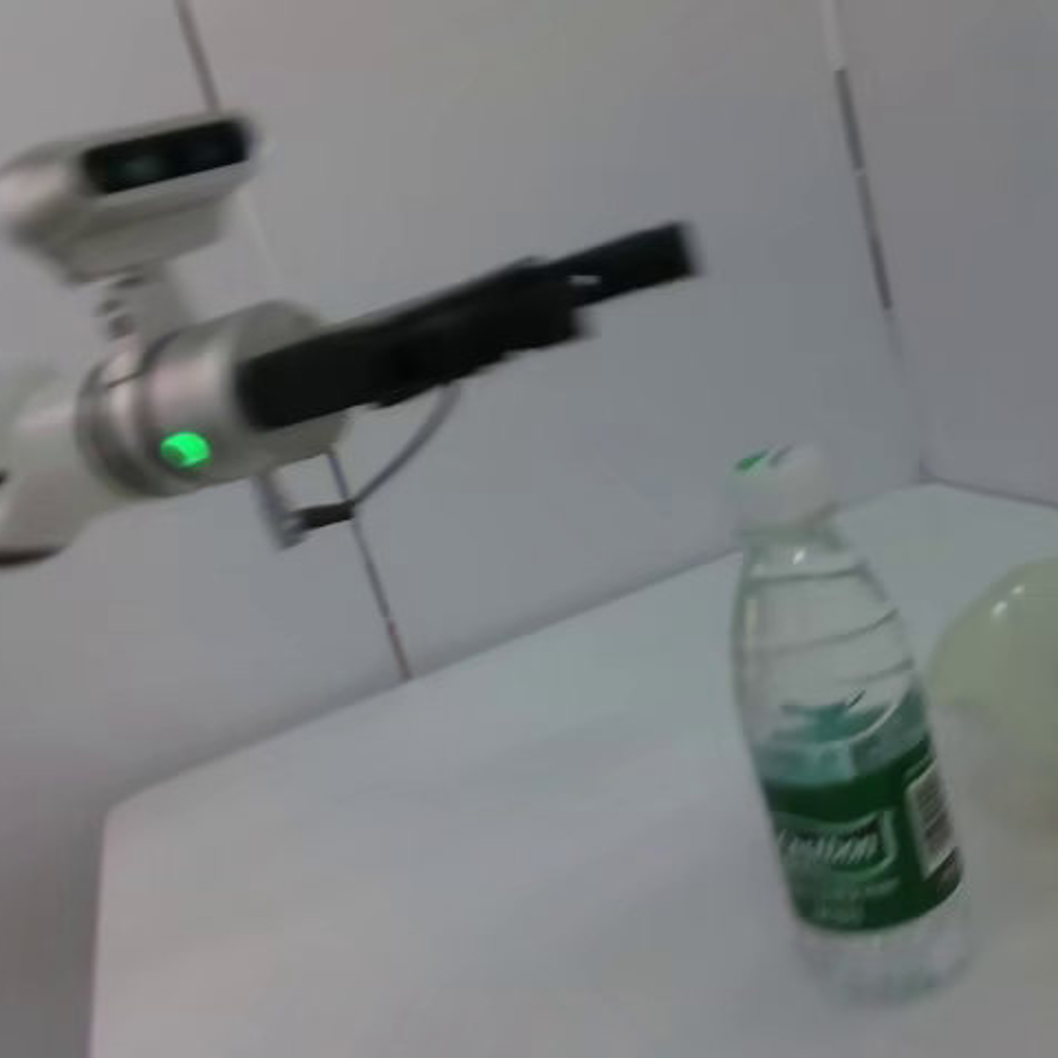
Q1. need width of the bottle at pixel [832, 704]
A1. Just about 5.6 cm.

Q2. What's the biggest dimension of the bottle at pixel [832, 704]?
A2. 18.1 cm or so.

